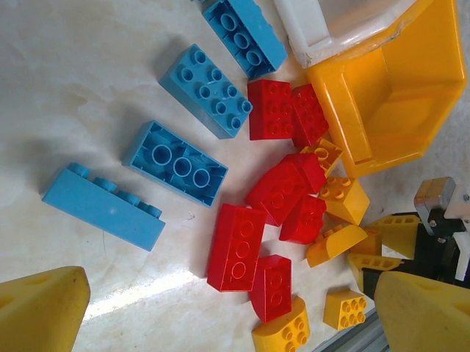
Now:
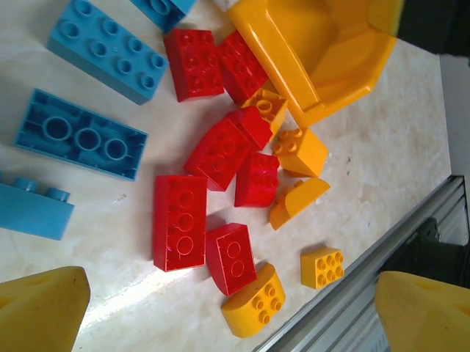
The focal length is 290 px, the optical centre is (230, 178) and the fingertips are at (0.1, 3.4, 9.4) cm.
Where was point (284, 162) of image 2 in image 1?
[329, 206]
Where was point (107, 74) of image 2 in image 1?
[205, 113]
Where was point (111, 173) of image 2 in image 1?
[193, 198]
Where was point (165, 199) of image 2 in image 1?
[231, 227]
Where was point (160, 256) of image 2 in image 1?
[216, 276]
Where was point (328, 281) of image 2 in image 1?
[350, 324]
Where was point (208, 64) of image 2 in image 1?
[284, 113]
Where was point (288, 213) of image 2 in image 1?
[328, 255]
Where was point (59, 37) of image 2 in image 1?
[176, 78]
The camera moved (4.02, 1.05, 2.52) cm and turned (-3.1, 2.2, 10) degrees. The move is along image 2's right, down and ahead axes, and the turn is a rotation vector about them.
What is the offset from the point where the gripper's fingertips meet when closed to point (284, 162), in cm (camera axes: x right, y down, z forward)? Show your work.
In image 1: (329, 206)
Lens distortion: small
Without the rotation = (329, 206) rotated by (3.1, -2.2, -10) degrees = (319, 174)
Disparity in x = 319 − 284 = 35 px
Pixels from centre = 319 − 230 = 89 px
Depth = (focal length × move right − pixels from centre × move ahead) ÷ disparity = (290 × 4.02 − 89 × 2.52) ÷ 35 = (1165.8 − 224.28) ÷ 35 = 941.52 ÷ 35 = 26.9 cm
Right of the camera = (x − centre x) × depth ÷ focal length = (284 − 230) × 26.9 ÷ 290 = 5.0 cm
Down from the camera = (y − centre y) × depth ÷ focal length = (162 − 178) × 26.9 ÷ 290 = -1.5 cm
Offset = (right, down, depth) − fingertips = (5.0, -1.5, 26.9) − (0.1, 3.4, 9.4) = (4.9, -4.9, 17.5) cm
Would the fingertips close on that exact spot? no
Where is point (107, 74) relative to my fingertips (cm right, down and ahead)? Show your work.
In image 1: (205, 113)
Lens distortion: small
Without the rotation = (205, 113) rotated by (3.1, -2.2, -10) degrees = (181, 102)
Disparity in x = 181 − 107 = 74 px
Pixels from centre = 181 − 230 = -49 px
Depth = (focal length × move right − pixels from centre × move ahead) ÷ disparity = (290 × 4.02 − (-49) × 2.52) ÷ 74 = (1165.8 − (-123.48)) ÷ 74 = 1289.28 ÷ 74 = 17.4 cm
Right of the camera = (x − centre x) × depth ÷ focal length = (107 − 230) × 17.4 ÷ 290 = -7.4 cm
Down from the camera = (y − centre y) × depth ÷ focal length = (74 − 178) × 17.4 ÷ 290 = -6.2 cm
Offset = (right, down, depth) − fingertips = (-7.4, -6.2, 17.4) − (0.1, 3.4, 9.4) = (-7.5, -9.6, 8.0) cm
Would the fingertips close on that exact spot? no
